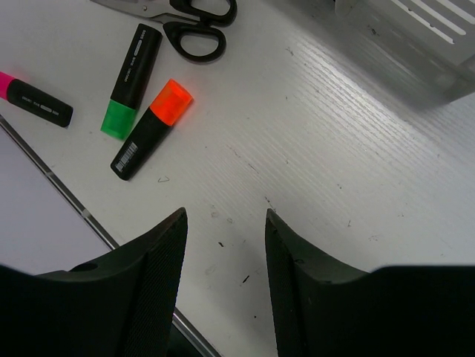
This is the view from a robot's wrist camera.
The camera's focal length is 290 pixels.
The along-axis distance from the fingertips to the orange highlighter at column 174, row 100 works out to 13 cm.
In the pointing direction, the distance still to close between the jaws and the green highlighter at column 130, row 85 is 15 cm.
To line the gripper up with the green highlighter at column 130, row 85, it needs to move 9 cm left.
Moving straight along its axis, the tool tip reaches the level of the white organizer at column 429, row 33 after 10 cm.
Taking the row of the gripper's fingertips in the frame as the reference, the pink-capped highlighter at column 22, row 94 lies above it.
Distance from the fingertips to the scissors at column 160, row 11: 21 cm.
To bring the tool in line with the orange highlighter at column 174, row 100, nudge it left.
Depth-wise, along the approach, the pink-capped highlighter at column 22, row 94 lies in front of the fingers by 18 cm.
